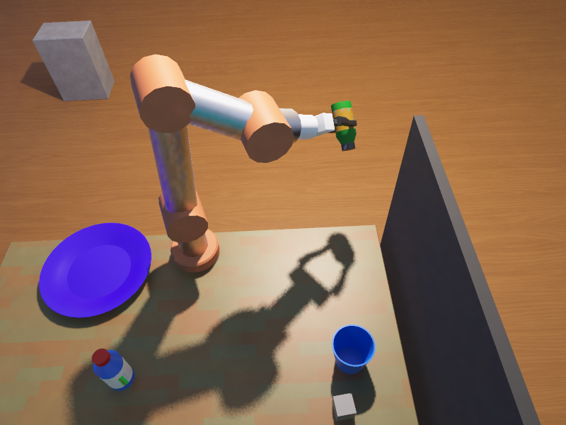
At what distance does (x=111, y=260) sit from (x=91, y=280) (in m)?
0.07

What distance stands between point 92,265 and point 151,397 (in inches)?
14.77

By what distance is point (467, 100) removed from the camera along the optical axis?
8.357ft

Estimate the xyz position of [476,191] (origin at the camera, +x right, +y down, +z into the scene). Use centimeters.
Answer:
(95.6, -10.3, 210.3)

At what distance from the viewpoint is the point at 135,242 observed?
3.566ft

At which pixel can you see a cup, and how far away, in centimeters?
(352, 348), 90.9 centimeters

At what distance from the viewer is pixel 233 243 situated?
109.4cm

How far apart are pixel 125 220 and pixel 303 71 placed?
4.923 feet

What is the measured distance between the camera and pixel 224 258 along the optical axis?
1.06 meters

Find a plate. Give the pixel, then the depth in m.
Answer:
(95, 270), 1.052 m

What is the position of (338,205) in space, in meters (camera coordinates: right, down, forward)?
(0.271, -0.033, 2.075)

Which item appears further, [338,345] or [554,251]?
[554,251]

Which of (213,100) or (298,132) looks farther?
(298,132)

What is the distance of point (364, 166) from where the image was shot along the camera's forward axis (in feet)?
7.34

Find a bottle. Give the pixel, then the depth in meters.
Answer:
(112, 369), 0.807 meters

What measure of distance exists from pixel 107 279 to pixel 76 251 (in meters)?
0.13

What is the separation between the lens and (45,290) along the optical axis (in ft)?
3.29

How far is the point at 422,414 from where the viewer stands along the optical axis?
891 mm

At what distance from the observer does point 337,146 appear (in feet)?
7.67

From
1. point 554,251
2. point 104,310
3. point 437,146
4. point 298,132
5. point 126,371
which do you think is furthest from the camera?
point 437,146
